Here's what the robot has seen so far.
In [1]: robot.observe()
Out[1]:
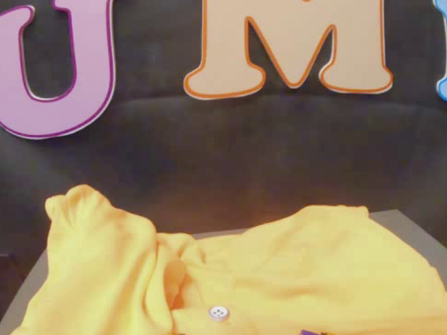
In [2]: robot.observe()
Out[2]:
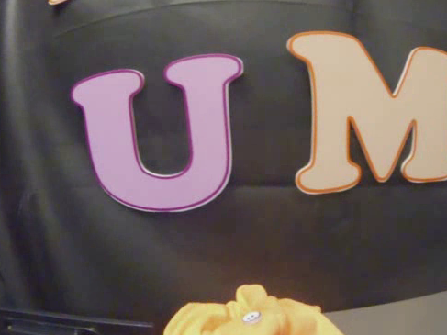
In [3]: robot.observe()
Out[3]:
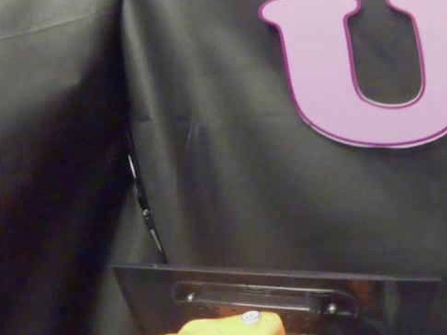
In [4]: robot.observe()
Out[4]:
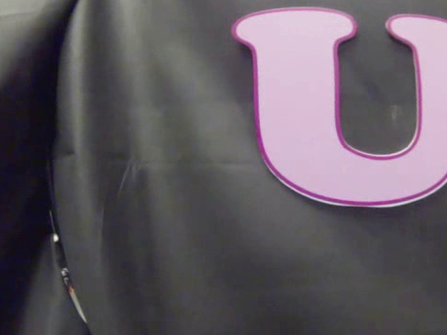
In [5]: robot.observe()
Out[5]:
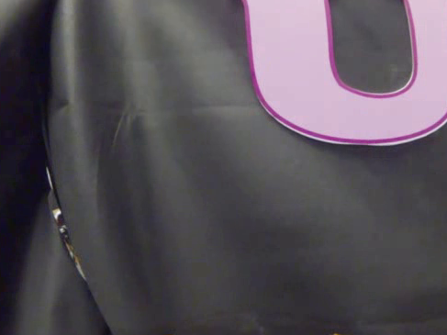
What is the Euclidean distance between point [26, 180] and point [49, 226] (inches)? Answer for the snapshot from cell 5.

3 inches

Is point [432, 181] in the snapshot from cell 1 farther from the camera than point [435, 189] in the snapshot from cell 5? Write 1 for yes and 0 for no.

1

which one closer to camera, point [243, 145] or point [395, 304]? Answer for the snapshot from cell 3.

Point [395, 304]

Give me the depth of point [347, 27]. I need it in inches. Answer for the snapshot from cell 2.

17 inches

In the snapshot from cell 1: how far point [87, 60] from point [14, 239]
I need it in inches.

16 inches

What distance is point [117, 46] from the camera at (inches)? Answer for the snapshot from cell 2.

19 inches

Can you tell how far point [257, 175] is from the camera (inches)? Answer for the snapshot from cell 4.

15 inches

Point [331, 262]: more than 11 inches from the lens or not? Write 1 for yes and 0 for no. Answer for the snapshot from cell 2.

1

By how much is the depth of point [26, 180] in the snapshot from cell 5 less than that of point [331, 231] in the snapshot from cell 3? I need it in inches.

6 inches

